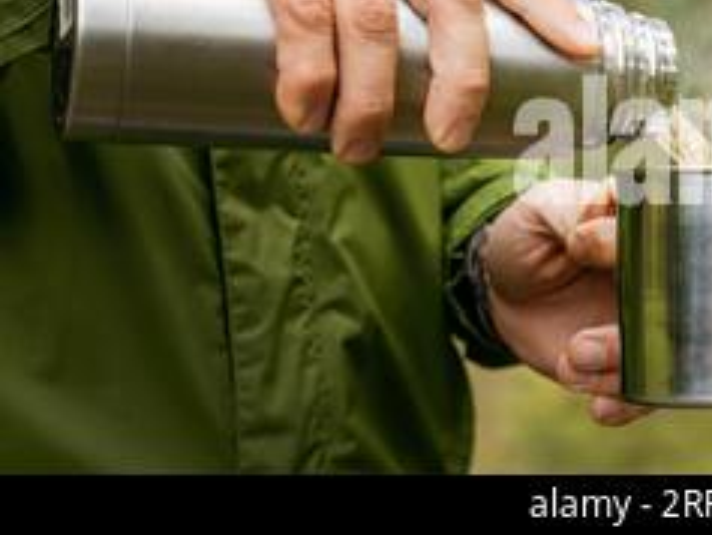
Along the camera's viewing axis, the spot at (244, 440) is 135 centimeters out.
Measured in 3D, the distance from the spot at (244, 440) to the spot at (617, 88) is 29 centimeters.
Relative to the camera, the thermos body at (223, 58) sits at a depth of 112 centimeters.
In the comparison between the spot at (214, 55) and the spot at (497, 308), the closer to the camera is the spot at (214, 55).
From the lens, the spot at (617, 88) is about 117 centimeters away.
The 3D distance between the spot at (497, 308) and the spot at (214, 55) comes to 35 centimeters.
